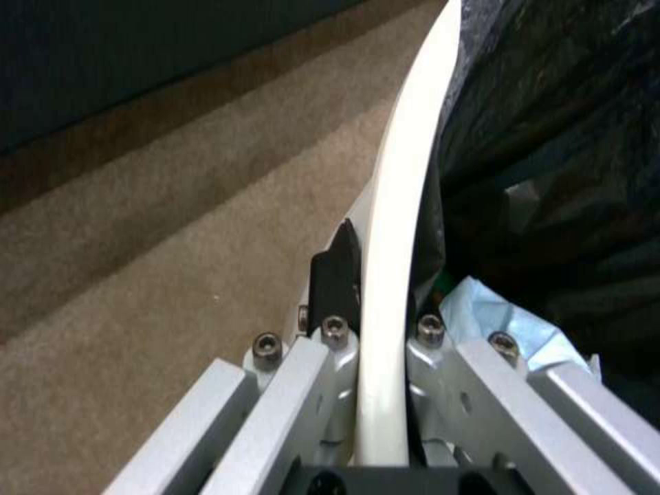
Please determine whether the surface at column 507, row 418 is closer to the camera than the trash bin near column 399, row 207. Yes.
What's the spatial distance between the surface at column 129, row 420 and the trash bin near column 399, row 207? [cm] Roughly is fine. Around 38 cm.
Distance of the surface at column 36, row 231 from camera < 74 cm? Yes.
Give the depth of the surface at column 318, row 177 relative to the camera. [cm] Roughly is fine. Around 53 cm.
